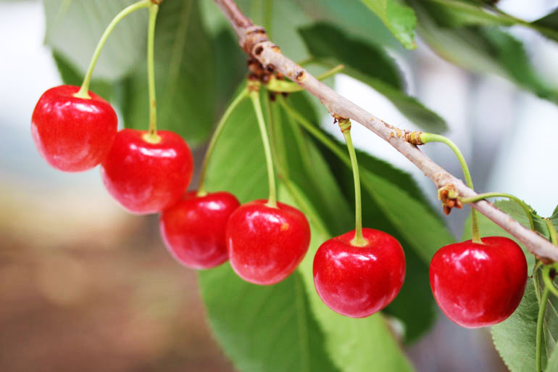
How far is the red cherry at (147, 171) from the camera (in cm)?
27.6
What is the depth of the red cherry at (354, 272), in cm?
25.0
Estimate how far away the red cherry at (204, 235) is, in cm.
28.5
